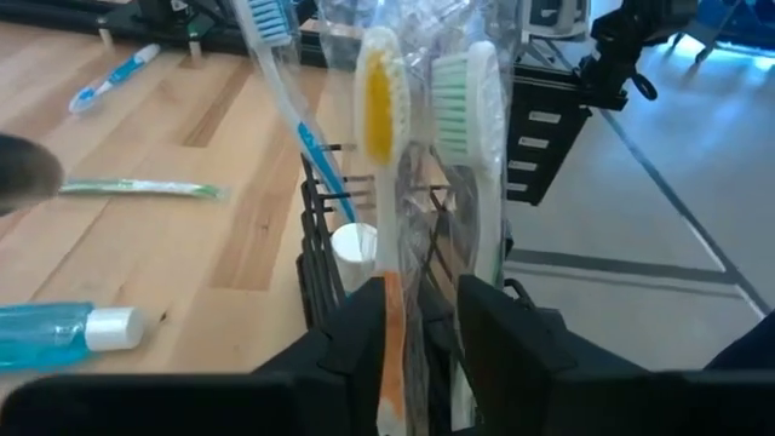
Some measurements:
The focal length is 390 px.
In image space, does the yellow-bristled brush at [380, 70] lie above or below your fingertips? Above.
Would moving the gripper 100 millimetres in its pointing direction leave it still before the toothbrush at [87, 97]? Yes.
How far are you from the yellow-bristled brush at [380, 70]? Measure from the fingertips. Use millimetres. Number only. 58
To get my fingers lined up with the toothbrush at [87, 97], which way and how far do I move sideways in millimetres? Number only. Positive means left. +299
